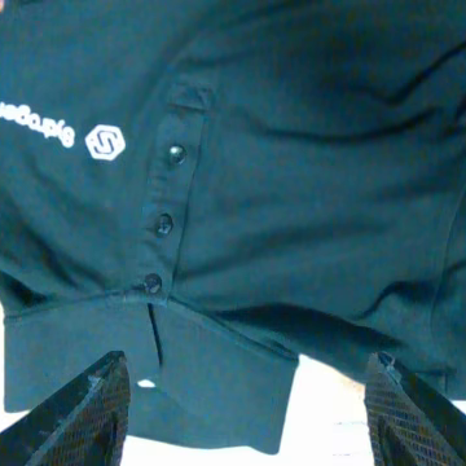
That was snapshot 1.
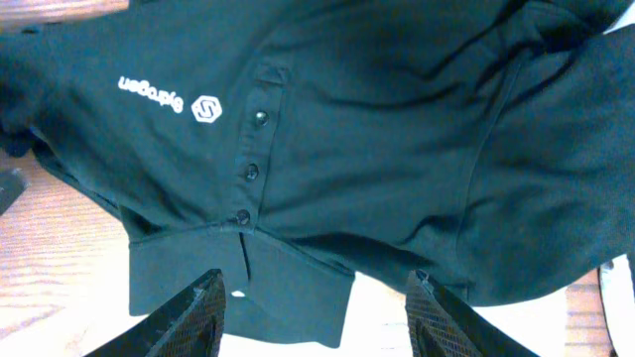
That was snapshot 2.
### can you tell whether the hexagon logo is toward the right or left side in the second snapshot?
left

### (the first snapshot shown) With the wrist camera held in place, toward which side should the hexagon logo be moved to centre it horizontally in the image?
right

